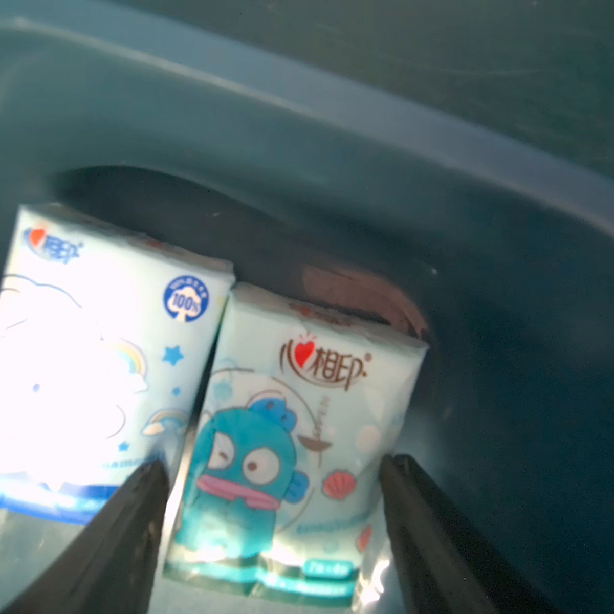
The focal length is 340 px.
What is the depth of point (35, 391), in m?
0.08
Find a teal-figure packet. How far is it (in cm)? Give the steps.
Location: (314, 374)
Edges: (198, 428), (377, 480)
Apparent size = sqrt((377 - 198)^2 + (480 - 428)^2) = 186 px
Actual size: about 4.8 cm
Depth = focal length * actual size / apparent size = 340 * 4.8 / 186 = 8.8 cm
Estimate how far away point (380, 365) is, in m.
0.09
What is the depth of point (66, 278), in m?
0.08
